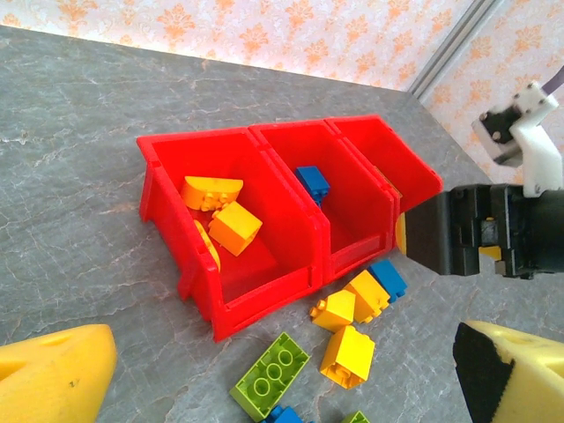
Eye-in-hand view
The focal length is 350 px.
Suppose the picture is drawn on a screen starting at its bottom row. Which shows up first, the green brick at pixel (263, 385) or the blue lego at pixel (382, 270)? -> The green brick.
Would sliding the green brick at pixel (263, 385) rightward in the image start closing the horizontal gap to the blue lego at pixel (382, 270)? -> Yes.
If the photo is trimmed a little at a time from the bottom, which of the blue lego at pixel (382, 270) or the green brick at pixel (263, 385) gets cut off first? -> The green brick.
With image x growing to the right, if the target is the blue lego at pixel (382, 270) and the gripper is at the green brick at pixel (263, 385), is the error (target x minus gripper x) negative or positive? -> Positive.
